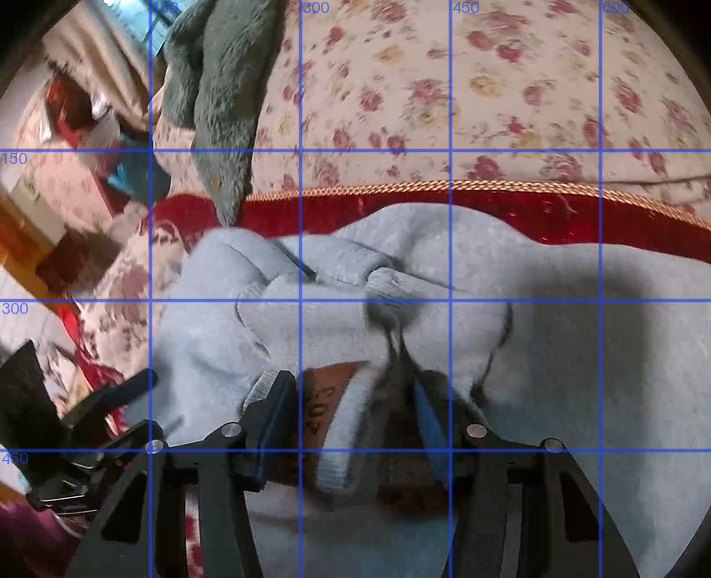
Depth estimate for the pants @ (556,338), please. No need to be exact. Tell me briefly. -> The camera is 9 centimeters from the pants @ (556,338).
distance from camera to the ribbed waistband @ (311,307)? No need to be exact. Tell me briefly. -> 11 centimeters or so.
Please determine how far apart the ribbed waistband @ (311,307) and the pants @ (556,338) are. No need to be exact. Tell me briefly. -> It comes to 10 centimeters.
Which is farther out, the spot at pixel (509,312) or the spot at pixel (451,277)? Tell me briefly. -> I think the spot at pixel (451,277).
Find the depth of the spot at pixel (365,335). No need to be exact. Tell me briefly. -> Around 10 centimeters.
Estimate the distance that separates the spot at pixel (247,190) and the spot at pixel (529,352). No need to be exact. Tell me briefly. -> 44 centimeters
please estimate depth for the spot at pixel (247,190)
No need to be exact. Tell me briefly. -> Maybe 39 centimeters.
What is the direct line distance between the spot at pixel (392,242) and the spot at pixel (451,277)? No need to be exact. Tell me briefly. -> ~4 centimeters
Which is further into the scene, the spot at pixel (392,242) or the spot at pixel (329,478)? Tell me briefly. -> The spot at pixel (392,242) is farther.
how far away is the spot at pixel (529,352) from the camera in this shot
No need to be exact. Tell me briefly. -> Roughly 9 centimeters from the viewpoint.
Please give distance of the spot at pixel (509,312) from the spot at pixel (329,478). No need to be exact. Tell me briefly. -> Roughly 9 centimeters.
